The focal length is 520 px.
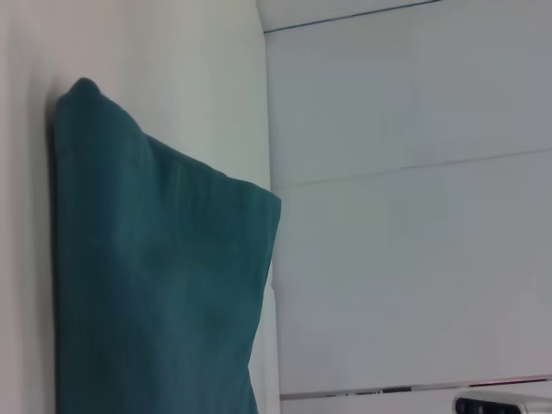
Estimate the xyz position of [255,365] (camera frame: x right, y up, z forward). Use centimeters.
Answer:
(-1.9, -19.9, 67.8)

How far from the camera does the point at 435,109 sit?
0.973m

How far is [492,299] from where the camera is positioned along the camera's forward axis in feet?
2.671

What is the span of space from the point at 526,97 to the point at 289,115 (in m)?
0.430

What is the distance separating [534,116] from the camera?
3.039 ft

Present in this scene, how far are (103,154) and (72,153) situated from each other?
0.047ft

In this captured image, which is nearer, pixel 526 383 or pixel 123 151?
pixel 123 151

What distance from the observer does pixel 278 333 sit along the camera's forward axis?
0.864 metres

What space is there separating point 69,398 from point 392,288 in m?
0.682

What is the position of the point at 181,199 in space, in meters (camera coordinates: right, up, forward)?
(-0.054, 0.007, 0.318)

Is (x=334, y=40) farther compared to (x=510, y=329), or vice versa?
(x=334, y=40)

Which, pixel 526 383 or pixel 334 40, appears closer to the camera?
pixel 526 383

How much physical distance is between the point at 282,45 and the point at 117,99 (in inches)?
32.62

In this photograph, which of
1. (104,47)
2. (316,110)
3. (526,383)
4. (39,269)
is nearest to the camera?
(39,269)

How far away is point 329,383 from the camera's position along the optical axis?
812 mm

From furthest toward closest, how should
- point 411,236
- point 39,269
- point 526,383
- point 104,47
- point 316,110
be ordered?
point 316,110
point 411,236
point 526,383
point 104,47
point 39,269

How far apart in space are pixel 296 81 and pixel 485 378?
644 mm

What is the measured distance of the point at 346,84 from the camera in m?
1.041

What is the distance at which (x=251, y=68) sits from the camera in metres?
0.913

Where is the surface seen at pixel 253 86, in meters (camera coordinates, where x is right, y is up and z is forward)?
(-0.029, 0.213, 0.903)

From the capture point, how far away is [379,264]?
873 millimetres

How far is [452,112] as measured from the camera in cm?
96.4

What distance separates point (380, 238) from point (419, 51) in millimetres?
397
